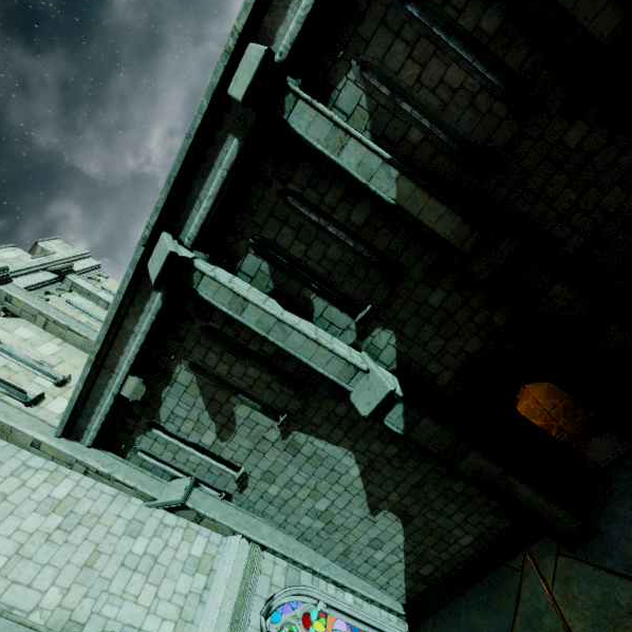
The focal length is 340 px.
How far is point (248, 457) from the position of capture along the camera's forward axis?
26.7 feet

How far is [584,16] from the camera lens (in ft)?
14.8

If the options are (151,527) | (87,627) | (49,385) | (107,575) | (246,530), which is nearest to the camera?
(87,627)

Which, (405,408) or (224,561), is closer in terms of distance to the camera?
(405,408)

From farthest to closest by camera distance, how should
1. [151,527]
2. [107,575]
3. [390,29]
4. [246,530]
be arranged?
[246,530]
[151,527]
[107,575]
[390,29]

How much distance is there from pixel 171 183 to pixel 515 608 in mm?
10869

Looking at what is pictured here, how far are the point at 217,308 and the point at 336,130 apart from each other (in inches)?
141

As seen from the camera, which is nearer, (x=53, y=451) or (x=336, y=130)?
(x=336, y=130)

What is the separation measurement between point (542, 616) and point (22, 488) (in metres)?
11.0

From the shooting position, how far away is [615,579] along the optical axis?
5949 mm

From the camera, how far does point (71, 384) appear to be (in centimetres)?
982

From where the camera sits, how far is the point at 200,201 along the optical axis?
19.4ft

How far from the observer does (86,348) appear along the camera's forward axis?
35.9 feet

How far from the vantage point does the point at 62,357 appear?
10.4m

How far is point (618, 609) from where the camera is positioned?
570 cm

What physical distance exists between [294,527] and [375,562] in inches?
91.4

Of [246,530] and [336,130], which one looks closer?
[336,130]

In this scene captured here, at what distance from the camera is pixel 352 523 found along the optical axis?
330 inches

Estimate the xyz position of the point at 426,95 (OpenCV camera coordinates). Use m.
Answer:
(1.72, -3.42, 5.32)

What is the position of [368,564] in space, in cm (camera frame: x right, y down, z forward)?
(138, 656, 874)

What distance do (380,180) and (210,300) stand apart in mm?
3602

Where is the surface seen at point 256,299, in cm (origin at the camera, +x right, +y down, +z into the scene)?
(-117, -31, 670)

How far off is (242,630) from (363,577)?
11.7 feet
